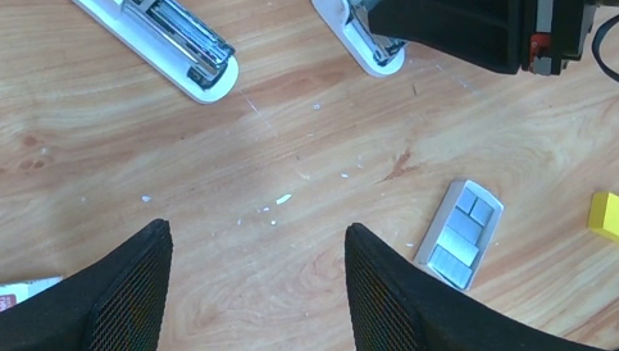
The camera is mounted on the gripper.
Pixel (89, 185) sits 24.8 cm from the camera.
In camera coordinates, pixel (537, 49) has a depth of 23.0 cm.
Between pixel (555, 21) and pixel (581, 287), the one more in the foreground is pixel (555, 21).
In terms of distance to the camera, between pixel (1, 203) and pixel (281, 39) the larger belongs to pixel (281, 39).
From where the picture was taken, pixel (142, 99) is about 26.2 cm away.
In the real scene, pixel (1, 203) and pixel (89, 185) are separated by 3.8 cm, point to point.
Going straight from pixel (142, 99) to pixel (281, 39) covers 8.3 cm.
